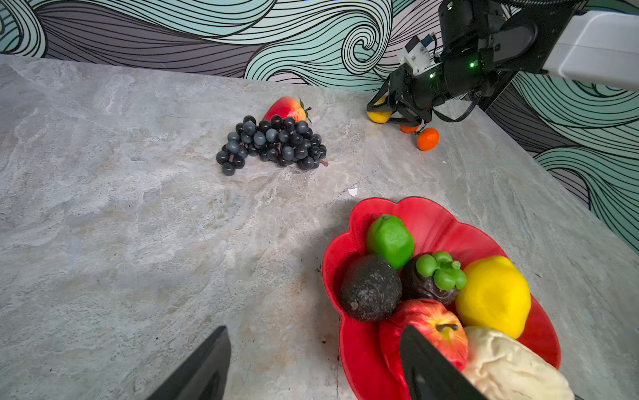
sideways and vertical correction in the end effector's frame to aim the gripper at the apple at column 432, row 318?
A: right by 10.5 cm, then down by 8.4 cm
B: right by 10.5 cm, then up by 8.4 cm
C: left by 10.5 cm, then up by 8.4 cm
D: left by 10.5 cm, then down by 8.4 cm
A
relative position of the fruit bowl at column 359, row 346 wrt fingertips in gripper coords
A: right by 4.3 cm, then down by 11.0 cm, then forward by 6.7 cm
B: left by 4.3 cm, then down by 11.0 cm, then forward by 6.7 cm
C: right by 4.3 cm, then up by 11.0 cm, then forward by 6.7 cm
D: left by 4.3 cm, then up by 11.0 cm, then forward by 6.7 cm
A
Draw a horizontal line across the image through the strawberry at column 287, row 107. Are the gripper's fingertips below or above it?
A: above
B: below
B
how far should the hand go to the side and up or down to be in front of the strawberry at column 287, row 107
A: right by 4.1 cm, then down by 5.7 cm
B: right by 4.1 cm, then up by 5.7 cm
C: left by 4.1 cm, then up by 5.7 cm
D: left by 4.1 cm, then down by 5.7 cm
C
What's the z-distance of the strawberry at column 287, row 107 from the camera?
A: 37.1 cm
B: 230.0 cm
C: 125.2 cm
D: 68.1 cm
A
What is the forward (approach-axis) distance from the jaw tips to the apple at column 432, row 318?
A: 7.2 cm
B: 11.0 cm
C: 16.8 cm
A
